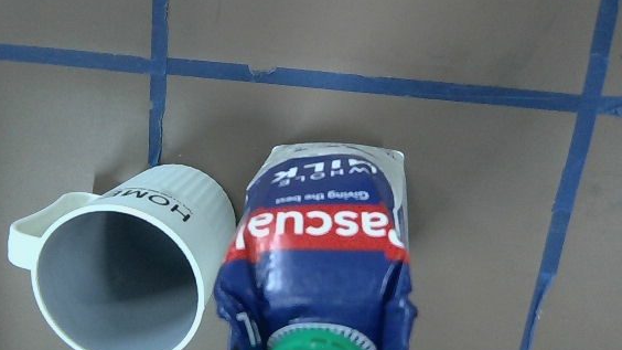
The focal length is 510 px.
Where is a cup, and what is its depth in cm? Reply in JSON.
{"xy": [122, 262], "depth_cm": 31.5}
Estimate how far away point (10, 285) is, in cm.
35.6
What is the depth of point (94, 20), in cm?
30.3
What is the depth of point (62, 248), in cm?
25.5
